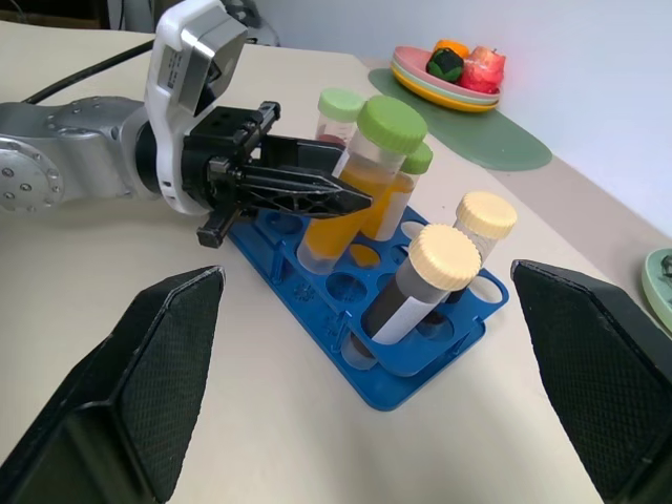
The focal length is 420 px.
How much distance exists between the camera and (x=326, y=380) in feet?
0.887

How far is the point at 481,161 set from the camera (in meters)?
0.581

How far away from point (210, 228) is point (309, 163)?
97 millimetres

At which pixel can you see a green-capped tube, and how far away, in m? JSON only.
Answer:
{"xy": [362, 173], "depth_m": 0.232}

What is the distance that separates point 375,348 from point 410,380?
5.3 cm

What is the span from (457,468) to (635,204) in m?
0.534

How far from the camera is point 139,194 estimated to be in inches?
10.26

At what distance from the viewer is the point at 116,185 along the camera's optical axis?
0.832ft

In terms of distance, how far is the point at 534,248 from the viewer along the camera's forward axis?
0.451 metres

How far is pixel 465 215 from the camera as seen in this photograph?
247mm

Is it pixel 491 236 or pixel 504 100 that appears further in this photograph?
pixel 504 100

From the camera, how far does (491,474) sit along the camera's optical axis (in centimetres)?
25.2

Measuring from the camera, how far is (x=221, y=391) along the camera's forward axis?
246 mm

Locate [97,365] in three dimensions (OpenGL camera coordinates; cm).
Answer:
(-3.5, -1.7, -6.0)

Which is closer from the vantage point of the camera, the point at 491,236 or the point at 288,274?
the point at 491,236

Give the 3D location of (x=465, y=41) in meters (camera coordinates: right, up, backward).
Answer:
(0.252, 0.401, -0.786)

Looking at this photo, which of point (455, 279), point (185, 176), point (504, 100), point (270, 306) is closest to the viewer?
point (455, 279)

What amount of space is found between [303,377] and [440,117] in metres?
0.531
